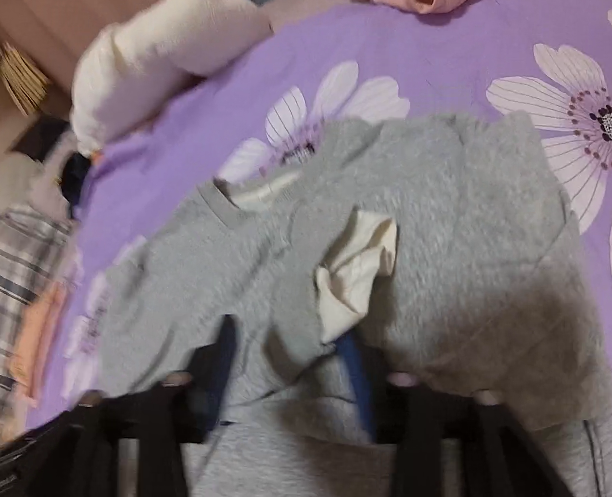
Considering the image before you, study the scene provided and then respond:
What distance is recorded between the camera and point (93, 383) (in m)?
0.26

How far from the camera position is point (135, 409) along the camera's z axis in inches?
2.62

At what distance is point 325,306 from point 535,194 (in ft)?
0.35

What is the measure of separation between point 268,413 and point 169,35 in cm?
42.5

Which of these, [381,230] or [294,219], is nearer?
[381,230]

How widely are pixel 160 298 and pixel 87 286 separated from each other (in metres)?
0.29

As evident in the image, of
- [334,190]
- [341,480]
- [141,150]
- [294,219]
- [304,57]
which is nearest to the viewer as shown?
[341,480]

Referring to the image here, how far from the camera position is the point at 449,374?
0.10 m

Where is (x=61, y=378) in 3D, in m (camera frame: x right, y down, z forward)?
(-0.385, 0.208, 0.310)

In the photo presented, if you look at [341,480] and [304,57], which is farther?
[304,57]

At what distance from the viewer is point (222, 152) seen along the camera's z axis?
0.35 metres

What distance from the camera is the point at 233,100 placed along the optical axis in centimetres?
36.7

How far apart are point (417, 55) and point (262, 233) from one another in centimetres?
24.0

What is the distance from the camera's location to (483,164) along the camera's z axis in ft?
0.41

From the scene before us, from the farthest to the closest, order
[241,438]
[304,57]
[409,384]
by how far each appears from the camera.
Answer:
[304,57] > [241,438] > [409,384]

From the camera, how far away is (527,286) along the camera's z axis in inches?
3.56

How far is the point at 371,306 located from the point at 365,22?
342 millimetres

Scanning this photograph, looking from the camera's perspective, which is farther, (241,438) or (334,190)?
(334,190)

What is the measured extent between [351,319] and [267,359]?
0.06 m

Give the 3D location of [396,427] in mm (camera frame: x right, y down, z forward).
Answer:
(25, 48, 66)

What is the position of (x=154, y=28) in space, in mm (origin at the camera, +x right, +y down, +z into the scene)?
(-201, -302, 276)

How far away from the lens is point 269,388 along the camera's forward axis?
13.8 centimetres

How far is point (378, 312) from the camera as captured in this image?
0.14 m
